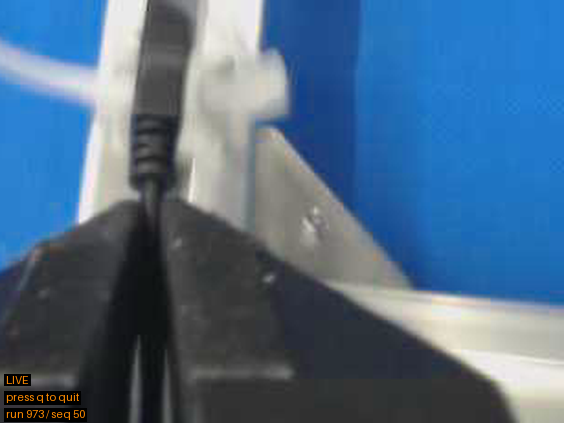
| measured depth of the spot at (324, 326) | 9.8 cm |
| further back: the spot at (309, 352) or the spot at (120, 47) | The spot at (120, 47) |
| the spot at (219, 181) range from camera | 20.8 cm |
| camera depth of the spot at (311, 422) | 8.0 cm |
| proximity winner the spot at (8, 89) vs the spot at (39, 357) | The spot at (39, 357) |
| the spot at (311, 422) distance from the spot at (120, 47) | 14.6 cm |
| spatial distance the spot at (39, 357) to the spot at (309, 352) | 2.1 cm |
